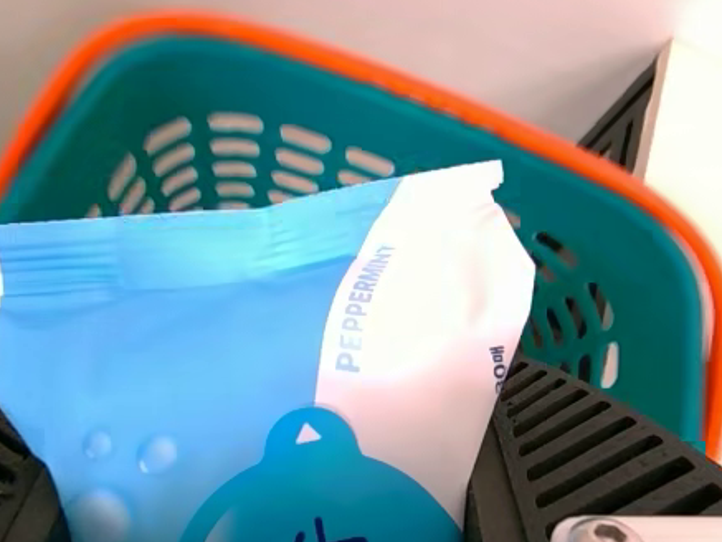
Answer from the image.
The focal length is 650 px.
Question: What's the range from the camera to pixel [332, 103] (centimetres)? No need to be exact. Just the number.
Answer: 30

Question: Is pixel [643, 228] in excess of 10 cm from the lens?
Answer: yes

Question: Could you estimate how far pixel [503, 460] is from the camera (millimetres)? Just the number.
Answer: 87

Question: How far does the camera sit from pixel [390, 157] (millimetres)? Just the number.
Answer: 318

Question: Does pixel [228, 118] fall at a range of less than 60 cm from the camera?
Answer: yes

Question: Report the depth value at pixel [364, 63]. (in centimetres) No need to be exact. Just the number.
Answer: 29

